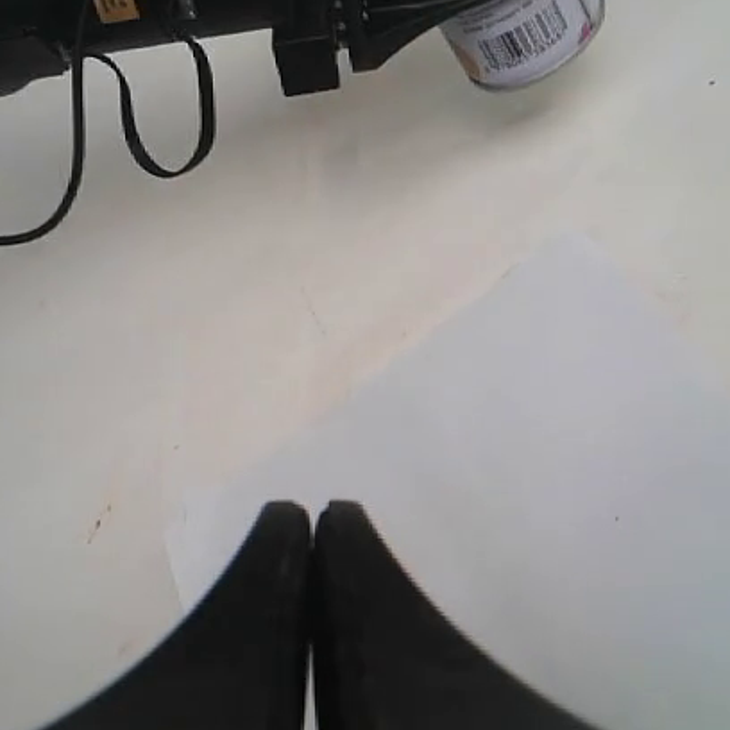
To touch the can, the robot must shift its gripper 8.0 cm to the right, 7.2 cm up and 24.2 cm forward.
